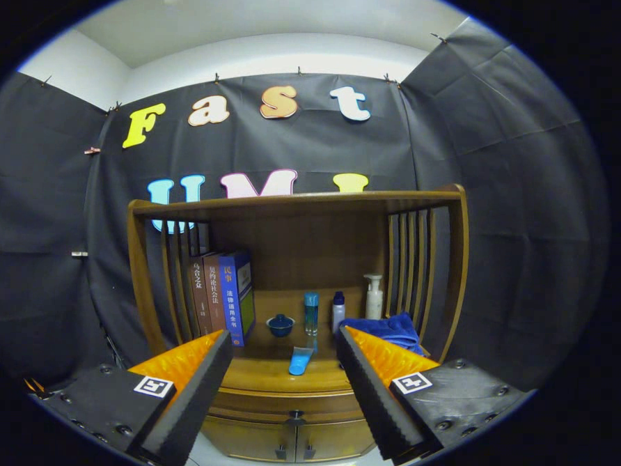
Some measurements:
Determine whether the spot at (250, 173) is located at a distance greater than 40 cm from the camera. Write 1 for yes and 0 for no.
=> 1
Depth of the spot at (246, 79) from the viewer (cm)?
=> 107.8 cm.
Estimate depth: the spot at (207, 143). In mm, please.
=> 1031 mm.
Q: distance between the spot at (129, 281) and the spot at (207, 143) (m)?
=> 0.950 m.
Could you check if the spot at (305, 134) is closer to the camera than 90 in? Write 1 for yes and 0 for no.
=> 1
